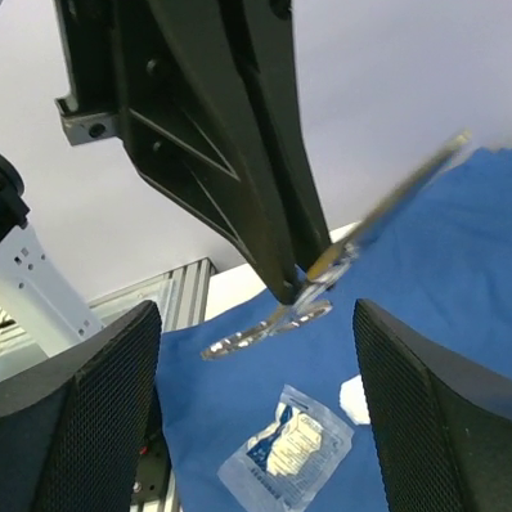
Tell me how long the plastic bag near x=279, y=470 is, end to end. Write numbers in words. Thirteen centimetres
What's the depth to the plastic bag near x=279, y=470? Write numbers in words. Fifty-one centimetres
